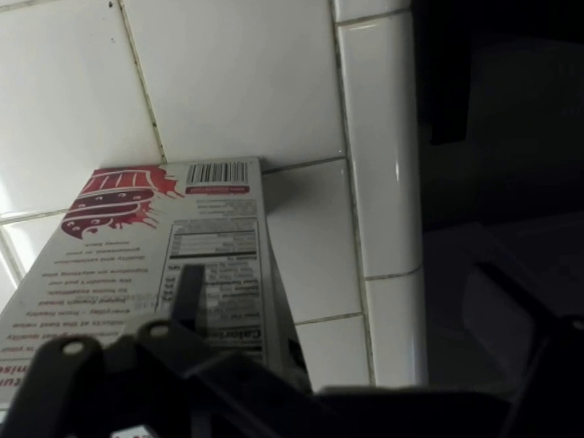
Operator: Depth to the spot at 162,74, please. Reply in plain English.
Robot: The depth at the spot at 162,74 is 25.1 cm.
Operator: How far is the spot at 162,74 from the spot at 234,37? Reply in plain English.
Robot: The distance from the spot at 162,74 to the spot at 234,37 is 4.2 cm.
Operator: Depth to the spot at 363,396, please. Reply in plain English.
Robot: The image puts the spot at 363,396 at a depth of 9.7 cm.
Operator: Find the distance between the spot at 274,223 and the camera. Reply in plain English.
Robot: The range from the camera to the spot at 274,223 is 29.3 cm.
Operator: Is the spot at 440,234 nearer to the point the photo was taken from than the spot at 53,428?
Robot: no
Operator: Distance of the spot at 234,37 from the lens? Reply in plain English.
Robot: The estimated depth of the spot at 234,37 from the camera is 24.8 cm.
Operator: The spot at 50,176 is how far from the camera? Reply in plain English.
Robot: Along the camera's viewing axis, the spot at 50,176 is 26.8 cm out.
